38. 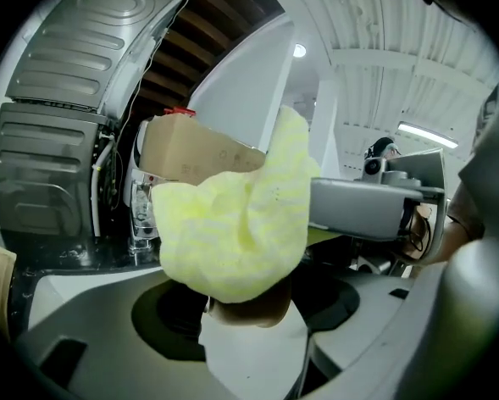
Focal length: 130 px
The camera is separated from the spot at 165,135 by 27.7 cm.
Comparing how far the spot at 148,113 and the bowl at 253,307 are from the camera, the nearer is the bowl at 253,307.
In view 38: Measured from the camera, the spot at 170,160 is 28.4 cm away.
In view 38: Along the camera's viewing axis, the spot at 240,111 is 91.7 cm out.
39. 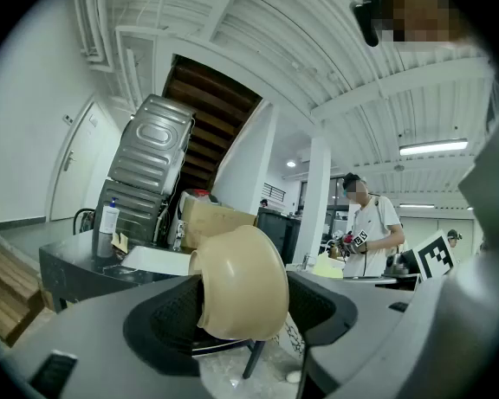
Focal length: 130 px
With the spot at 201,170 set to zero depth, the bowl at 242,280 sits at -246.8 cm.
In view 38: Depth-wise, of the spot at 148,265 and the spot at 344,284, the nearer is the spot at 344,284.
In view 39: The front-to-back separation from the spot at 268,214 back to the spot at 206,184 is 118.9 cm.
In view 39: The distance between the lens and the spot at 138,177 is 82.9 cm.
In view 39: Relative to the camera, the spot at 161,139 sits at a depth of 92.1 cm.
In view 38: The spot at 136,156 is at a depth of 82.9 cm.
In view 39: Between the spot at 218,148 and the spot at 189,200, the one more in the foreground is the spot at 189,200.
